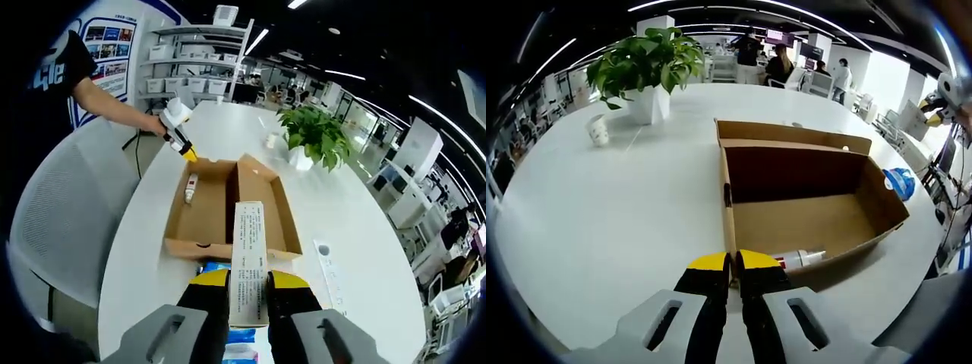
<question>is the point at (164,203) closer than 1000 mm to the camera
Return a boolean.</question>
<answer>true</answer>
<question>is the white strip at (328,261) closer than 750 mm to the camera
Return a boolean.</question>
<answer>true</answer>
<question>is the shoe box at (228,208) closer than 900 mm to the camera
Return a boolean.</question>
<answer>true</answer>
